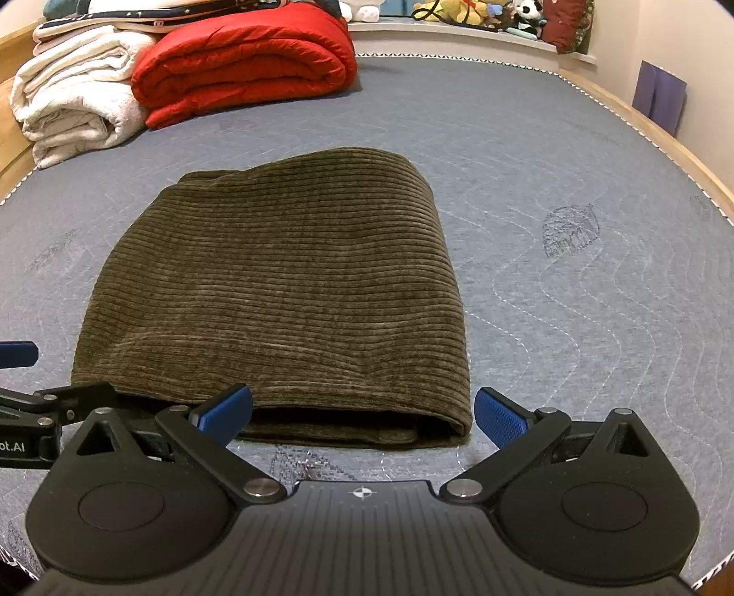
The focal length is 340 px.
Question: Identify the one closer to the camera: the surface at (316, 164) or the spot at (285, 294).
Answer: spot at (285, 294)

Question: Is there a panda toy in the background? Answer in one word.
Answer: Yes

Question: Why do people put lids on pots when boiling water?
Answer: A lid traps heat so the water boils faster.

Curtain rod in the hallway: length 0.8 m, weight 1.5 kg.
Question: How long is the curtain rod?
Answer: 0.8 m

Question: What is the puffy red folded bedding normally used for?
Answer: It is normally used to keep someone warm in bed.

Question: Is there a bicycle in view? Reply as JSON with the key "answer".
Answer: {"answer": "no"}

